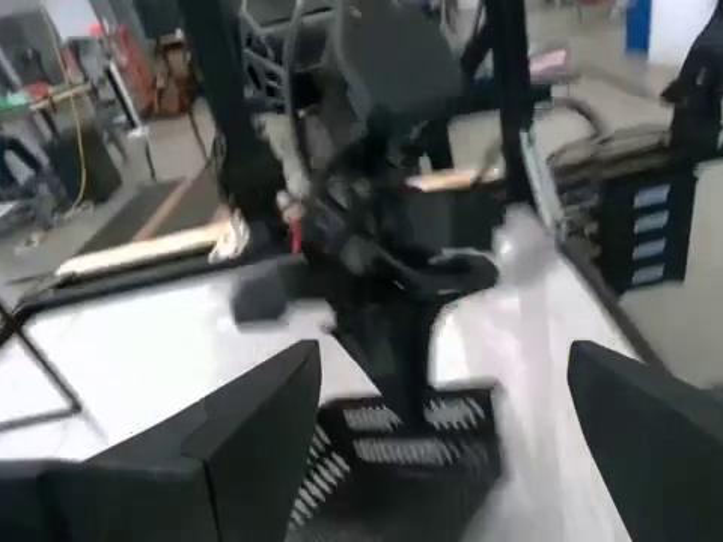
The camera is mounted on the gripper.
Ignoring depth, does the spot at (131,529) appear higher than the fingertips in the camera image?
no
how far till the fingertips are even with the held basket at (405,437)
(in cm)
~14.8 cm
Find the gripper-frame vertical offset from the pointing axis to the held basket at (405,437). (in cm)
13.8 cm down
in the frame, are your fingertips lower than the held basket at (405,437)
no
